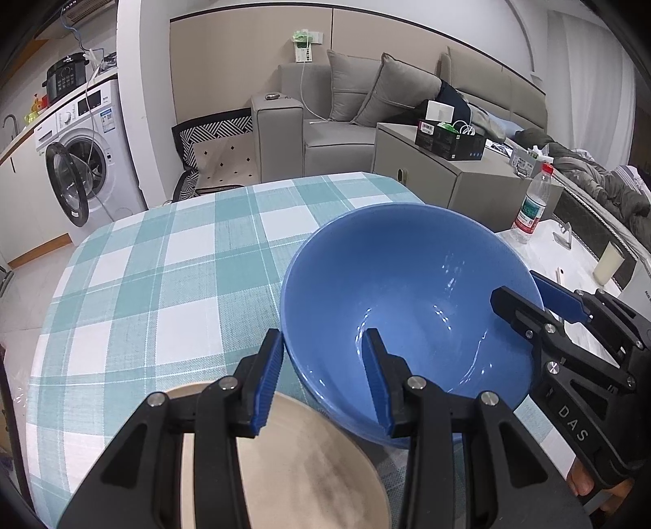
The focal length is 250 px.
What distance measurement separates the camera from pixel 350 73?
3.550ft

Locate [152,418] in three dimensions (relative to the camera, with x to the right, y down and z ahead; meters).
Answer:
(-0.053, 0.046, 0.053)

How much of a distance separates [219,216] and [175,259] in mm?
109

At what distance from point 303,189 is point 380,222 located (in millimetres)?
282

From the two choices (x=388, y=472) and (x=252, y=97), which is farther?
(x=252, y=97)

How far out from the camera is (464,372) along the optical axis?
15.6 cm

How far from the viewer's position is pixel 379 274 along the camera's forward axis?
20.5 centimetres

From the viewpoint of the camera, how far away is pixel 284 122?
81.9 cm

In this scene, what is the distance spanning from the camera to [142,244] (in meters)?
0.323

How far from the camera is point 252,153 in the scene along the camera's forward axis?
155.8 centimetres

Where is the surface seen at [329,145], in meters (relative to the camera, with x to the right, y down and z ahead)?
(0.023, -0.517, 0.946)

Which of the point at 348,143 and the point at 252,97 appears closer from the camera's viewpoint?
the point at 348,143

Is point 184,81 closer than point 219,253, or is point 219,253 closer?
point 219,253

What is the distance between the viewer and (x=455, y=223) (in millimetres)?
179

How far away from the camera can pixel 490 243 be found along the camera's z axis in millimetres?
161

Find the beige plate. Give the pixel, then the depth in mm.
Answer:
[309, 460], 136 mm

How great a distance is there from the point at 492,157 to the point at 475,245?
0.715 metres

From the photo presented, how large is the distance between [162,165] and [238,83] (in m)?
0.716
